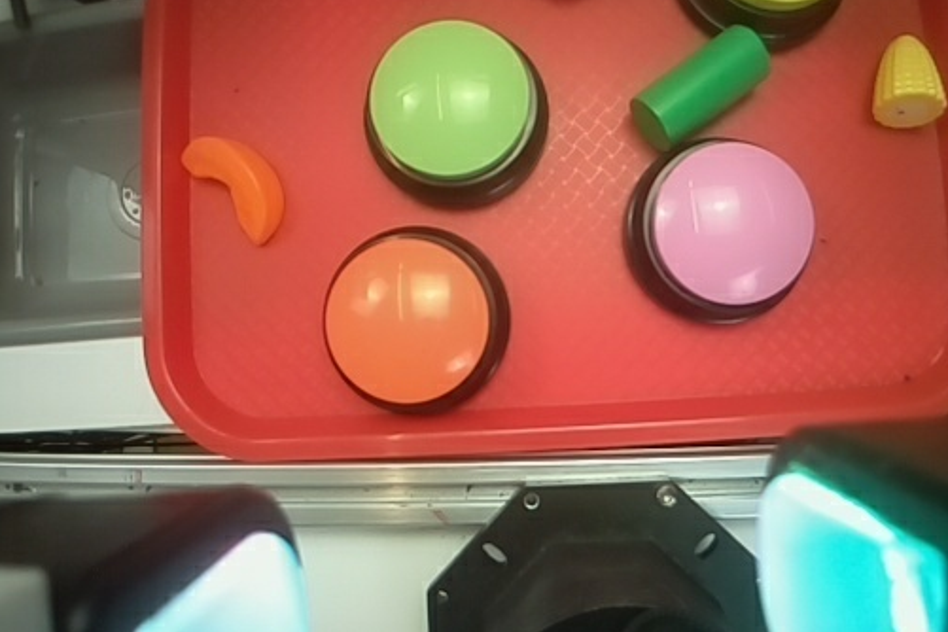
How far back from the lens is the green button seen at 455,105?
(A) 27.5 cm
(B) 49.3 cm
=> A
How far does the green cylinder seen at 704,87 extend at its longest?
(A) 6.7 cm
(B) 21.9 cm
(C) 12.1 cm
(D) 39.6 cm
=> A
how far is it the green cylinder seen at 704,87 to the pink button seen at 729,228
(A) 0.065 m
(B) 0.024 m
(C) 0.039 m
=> A
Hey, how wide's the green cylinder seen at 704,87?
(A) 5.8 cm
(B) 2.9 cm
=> B
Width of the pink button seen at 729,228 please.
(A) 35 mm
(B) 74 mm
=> B
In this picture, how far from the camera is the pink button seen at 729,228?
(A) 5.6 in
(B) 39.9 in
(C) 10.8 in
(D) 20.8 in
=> C
